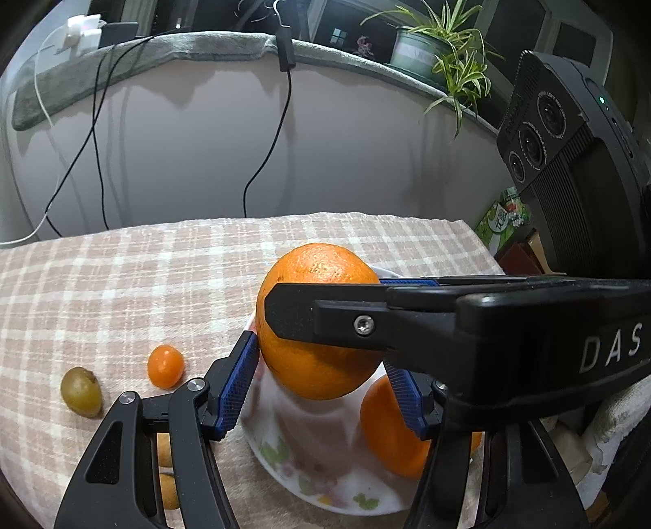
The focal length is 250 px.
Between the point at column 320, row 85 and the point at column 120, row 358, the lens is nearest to the point at column 120, row 358.
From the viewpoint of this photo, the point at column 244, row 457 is 11.4 centimeters away.
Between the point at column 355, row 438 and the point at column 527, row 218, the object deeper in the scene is the point at column 527, row 218.
